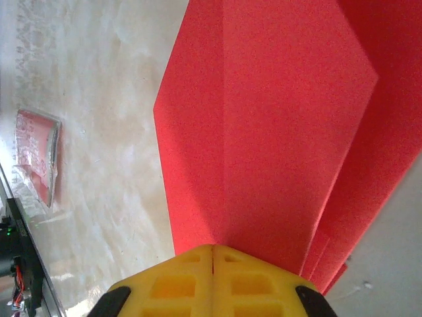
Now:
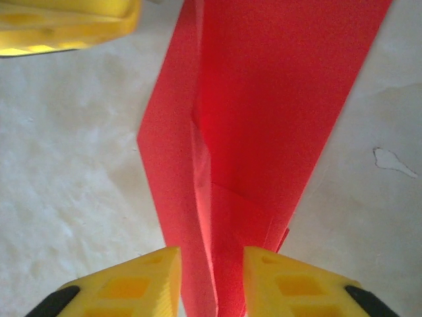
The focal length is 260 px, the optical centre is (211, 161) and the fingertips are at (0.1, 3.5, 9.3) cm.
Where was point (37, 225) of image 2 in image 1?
[89, 241]
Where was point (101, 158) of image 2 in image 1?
[136, 181]
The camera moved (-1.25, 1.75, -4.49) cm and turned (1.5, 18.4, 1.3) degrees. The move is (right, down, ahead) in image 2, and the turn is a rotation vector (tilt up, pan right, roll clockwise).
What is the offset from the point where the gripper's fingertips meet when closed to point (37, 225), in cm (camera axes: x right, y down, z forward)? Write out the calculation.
Match in image 1: (89, 241)
Lens distortion: small
Without the rotation = (89, 241) rotated by (-1.5, -18.4, -1.3) degrees = (-35, 274)
Disparity in x = -35 - 37 = -72 px
Pixels from centre = -35 - 211 = -246 px
Depth = (focal length * move right - pixels from centre * move ahead) / disparity = (260 * (-1.25) - (-246) * (-4.49)) / (-72) = (-325 - 1104.54) / (-72) = -1429.54 / (-72) = 19.9 cm
Right of the camera = (x - centre x) * depth / focal length = (37 - 211) * 19.9 / 260 = -13.3 cm
Down from the camera = (y - centre y) * depth / focal length = (225 - 161) * 19.9 / 260 = 4.9 cm
From the fingertips = (right, down, depth) - fingertips = (-13.3, 4.9, 19.9) - (0.1, 3.5, 9.3) = (-13.4, 1.4, 10.6) cm
If I closed now, would that point be between the fingertips? no
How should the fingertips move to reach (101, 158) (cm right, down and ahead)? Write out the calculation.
Match in image 1: (136, 181)
Lens distortion: small
Without the rotation = (136, 181) rotated by (-1.5, -18.4, -1.3) degrees = (33, 195)
Disparity in x = 33 - 101 = -68 px
Pixels from centre = 33 - 211 = -178 px
Depth = (focal length * move right - pixels from centre * move ahead) / disparity = (260 * (-1.25) - (-178) * (-4.49)) / (-68) = (-325 - 799.22) / (-68) = -1124.22 / (-68) = 16.5 cm
Right of the camera = (x - centre x) * depth / focal length = (101 - 211) * 16.5 / 260 = -7.0 cm
Down from the camera = (y - centre y) * depth / focal length = (158 - 161) * 16.5 / 260 = -0.2 cm
From the fingertips = (right, down, depth) - fingertips = (-7.0, -0.2, 16.5) - (0.1, 3.5, 9.3) = (-7.1, -3.7, 7.2) cm
If I closed now, would that point be between the fingertips? no
